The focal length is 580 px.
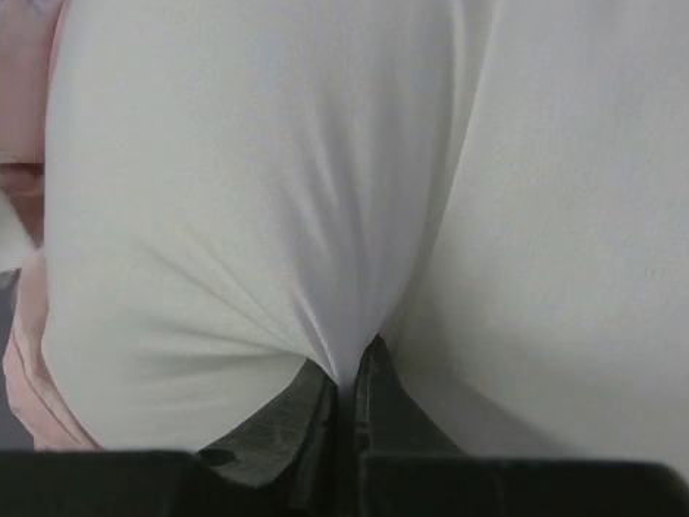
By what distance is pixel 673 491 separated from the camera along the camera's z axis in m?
0.032

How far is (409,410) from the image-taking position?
0.310 ft

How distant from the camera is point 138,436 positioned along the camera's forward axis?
0.177 meters

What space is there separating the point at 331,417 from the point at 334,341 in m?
0.038

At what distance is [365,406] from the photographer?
0.318ft

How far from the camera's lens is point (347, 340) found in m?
0.133

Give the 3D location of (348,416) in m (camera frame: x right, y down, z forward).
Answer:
(0.001, 0.027, 0.098)

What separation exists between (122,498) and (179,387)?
0.138 m

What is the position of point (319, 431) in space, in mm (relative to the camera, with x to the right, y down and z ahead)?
(-4, 26, 87)

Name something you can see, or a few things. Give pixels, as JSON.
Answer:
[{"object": "pillow", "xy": [511, 147]}]

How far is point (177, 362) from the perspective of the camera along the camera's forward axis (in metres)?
0.163

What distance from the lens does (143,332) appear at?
0.166 metres

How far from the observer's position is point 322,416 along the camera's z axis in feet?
0.306
